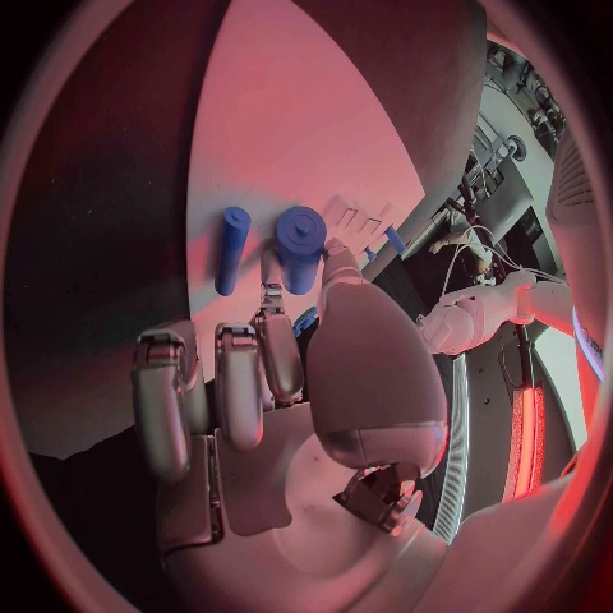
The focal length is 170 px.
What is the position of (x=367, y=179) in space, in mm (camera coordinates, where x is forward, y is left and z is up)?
(128, -57, 88)

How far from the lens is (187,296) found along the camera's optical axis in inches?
4.32

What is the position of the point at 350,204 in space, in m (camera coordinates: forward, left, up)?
(0.129, -0.040, 0.067)

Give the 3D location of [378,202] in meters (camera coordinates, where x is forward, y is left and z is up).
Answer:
(0.172, -0.088, 0.095)

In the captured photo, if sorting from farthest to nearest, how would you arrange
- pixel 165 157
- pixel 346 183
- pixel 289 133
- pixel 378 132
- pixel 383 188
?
pixel 383 188 > pixel 346 183 > pixel 378 132 > pixel 289 133 > pixel 165 157

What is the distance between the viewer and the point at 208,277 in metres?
0.107

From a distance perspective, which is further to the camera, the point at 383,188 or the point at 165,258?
the point at 383,188

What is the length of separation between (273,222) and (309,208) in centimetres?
2.5

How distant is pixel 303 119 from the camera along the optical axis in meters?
0.063

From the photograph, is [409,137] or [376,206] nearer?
[409,137]

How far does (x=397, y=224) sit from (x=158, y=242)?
1.135 ft

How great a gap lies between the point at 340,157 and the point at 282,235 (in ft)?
0.186

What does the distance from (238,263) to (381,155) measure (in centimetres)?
13.0

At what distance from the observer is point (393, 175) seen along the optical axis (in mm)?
146

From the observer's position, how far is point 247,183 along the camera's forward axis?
0.246 ft

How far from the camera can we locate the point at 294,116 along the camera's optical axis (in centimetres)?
6.0

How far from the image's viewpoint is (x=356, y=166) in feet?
0.358

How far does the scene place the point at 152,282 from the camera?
0.080 m

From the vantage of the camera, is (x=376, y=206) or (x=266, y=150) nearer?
(x=266, y=150)

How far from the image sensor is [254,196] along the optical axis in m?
0.084

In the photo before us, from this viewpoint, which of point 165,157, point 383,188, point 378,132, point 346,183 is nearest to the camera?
point 165,157

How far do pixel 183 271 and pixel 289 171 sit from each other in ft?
0.262

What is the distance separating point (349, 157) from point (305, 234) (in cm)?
5.4
